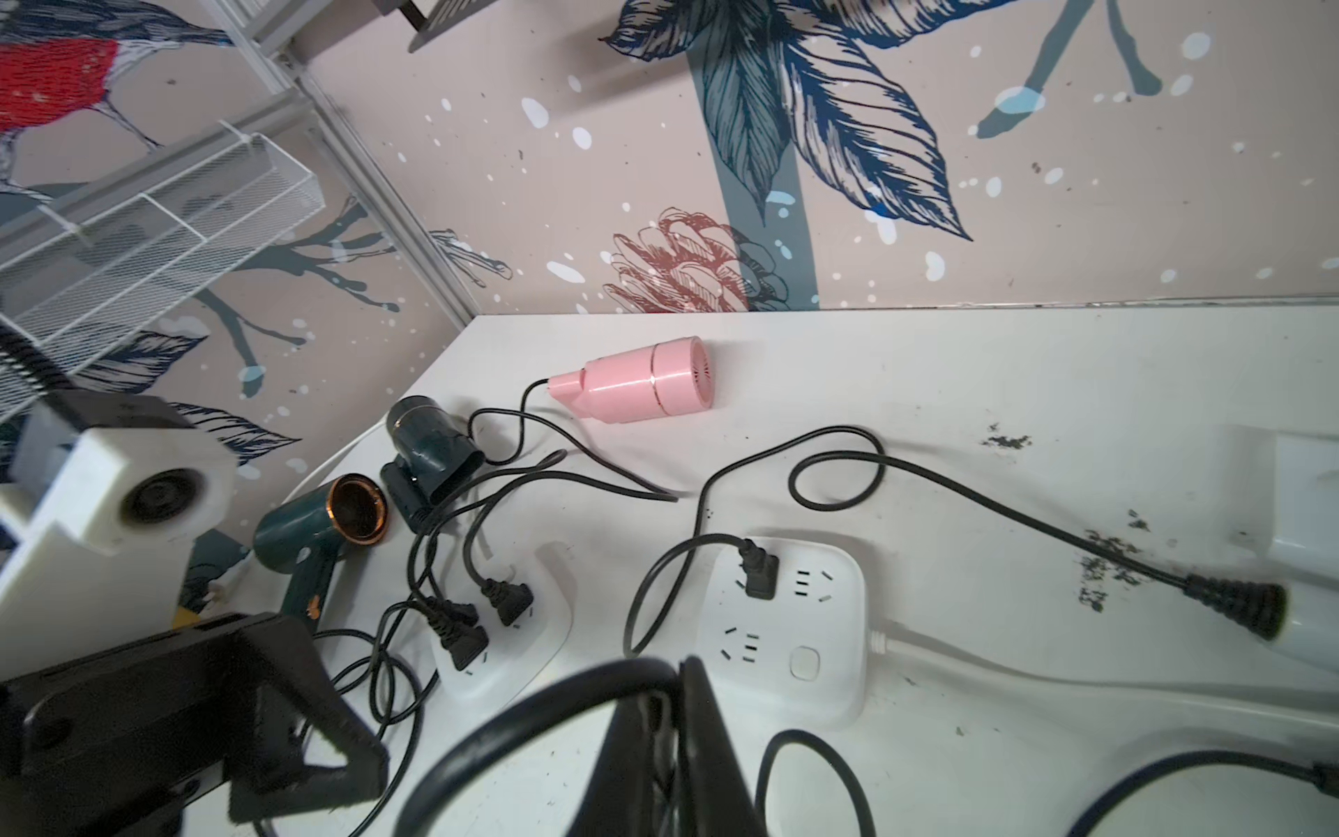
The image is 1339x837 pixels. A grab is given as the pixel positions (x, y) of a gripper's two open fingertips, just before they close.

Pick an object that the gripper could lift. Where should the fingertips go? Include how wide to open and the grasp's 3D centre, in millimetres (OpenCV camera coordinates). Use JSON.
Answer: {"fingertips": [[691, 578], [729, 515]], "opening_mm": 55, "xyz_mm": [35, 94, 360]}

